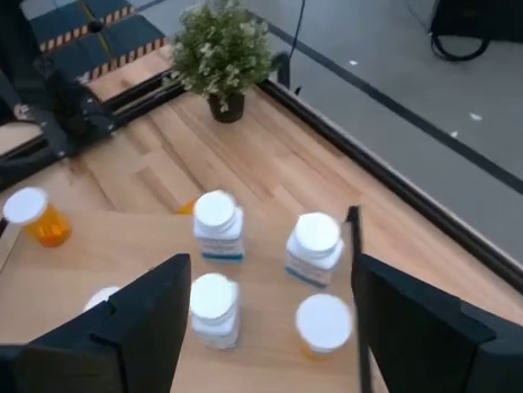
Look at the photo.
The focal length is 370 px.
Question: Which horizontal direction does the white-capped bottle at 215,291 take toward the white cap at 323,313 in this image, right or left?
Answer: Right

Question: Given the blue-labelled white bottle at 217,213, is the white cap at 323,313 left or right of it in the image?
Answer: Right

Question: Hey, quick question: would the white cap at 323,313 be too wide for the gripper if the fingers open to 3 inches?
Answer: Nope

